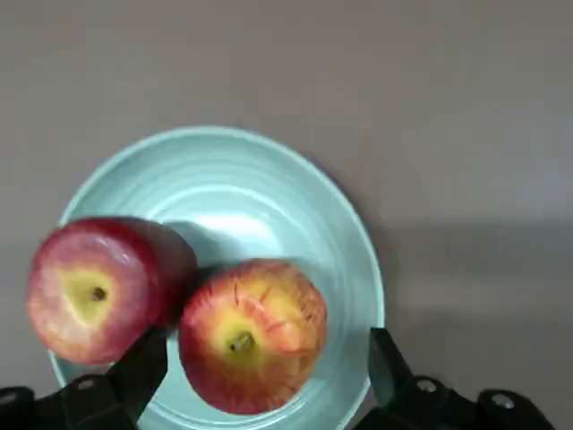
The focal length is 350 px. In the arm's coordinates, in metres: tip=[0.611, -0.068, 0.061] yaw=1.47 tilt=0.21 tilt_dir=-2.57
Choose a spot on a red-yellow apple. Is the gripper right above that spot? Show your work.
Red-yellow apple: at (253, 327)
Spot straight below the gripper: (269, 332)
Gap right in the picture ≈ -0.005 m
Gap up in the picture ≈ 0.003 m
Picture right, in the arm's axes = (cos(yaw), sin(yaw)) = (cos(1.47), sin(1.47)) = (0.101, 0.995)
Picture up, in the arm's axes = (-sin(yaw), cos(yaw)) = (-0.995, 0.101)
Move = gap right * picture right + gap up * picture up = -0.005 * (0.101, 0.995) + 0.003 * (-0.995, 0.101) = (-0.003, -0.005) m
Goal = tip + move = (0.611, -0.068) + (-0.003, -0.005) = (0.608, -0.073) m
Distance to move = sqrt((-0.003)^2 + (-0.005)^2) = 0.006 m
Lined up (within 0.02 m)? 0.006 < 0.02, so yes
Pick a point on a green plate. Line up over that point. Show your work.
Green plate: at (242, 196)
Spot straight below the gripper: (269, 332)
Gap right in the picture ≈ -0.027 m
Gap up in the picture ≈ 0.067 m
Picture right, in the arm's axes = (cos(yaw), sin(yaw)) = (cos(1.47), sin(1.47)) = (0.101, 0.995)
Picture up, in the arm's axes = (-sin(yaw), cos(yaw)) = (-0.995, 0.101)
Move = gap right * picture right + gap up * picture up = -0.027 * (0.101, 0.995) + 0.067 * (-0.995, 0.101) = (-0.069, -0.020) m
Goal = tip + move = (0.611, -0.068) + (-0.069, -0.020) = (0.542, -0.088) m
Distance to move = sqrt((-0.069)^2 + (-0.020)^2) = 0.072 m
Lined up to begin with (within 0.02 m)? 0.072 >= 0.02, so no
